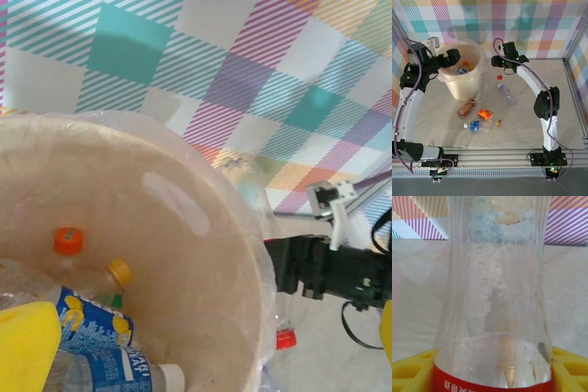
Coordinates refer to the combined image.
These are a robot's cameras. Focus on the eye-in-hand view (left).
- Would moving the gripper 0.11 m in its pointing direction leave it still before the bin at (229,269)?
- yes
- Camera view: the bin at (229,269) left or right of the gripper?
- Easy: right.
